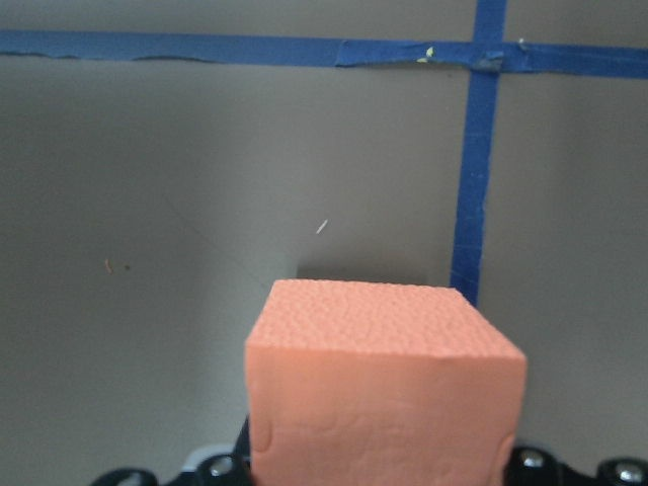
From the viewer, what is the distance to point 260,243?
16.9cm

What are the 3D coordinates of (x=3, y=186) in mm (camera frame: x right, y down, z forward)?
(-121, -22, 176)

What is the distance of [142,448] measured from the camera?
0.179m

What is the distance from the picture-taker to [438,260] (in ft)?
0.540

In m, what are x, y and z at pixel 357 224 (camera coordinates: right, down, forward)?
(0.012, -0.007, 0.166)

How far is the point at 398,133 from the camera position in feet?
0.533

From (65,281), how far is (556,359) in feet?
0.593

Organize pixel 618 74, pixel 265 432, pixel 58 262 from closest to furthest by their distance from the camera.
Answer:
pixel 265 432, pixel 618 74, pixel 58 262

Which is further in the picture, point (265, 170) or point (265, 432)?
point (265, 170)

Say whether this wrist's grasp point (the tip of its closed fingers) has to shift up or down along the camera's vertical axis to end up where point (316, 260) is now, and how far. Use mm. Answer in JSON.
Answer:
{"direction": "up", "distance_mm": 52}

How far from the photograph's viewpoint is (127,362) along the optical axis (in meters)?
0.177

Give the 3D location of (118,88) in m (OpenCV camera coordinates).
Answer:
(-0.074, -0.056, 0.169)

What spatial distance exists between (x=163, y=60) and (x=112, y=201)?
0.054 meters

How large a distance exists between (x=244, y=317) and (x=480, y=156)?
101 millimetres

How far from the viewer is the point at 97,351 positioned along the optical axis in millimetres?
178

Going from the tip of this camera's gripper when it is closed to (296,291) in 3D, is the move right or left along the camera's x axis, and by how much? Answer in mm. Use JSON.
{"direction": "left", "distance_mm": 22}

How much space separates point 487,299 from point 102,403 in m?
0.148

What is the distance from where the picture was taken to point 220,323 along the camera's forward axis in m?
0.173

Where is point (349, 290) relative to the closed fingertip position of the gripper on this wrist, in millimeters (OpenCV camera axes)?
(-4, -42, 1)

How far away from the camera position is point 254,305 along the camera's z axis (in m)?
0.171

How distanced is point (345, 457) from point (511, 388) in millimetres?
48

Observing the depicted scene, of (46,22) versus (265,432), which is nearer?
(265,432)

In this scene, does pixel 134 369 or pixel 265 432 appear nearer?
pixel 265 432

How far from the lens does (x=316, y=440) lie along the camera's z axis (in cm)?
11.5

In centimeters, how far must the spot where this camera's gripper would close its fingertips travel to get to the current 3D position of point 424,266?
5.5

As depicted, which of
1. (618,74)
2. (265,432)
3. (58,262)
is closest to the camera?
(265,432)

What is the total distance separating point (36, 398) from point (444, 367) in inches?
6.22
